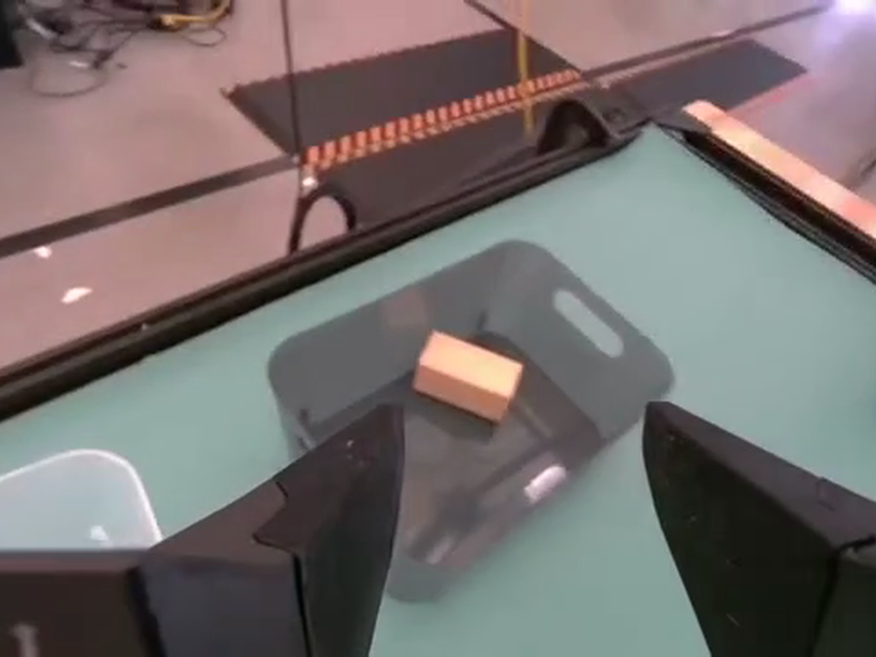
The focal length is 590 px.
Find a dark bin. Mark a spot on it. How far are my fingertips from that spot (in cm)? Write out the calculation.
Where the fingertips would meet: at (523, 437), depth ≈ 11.0 cm
Dark bin: at (610, 391), depth ≈ 38.6 cm
Forward = object depth − fingertip depth = 38.6 − 11.0 = 27.6 cm
Right of the fingertips ≈ 8.3 cm
Down from the fingertips ≈ 1.8 cm
Straight-line distance = √(forward² + right² + down²) = √(27.6² + 8.3² + 1.8²) = 28.9 cm
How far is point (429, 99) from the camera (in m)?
2.269
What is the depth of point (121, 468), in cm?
24.4
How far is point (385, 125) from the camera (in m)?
2.104
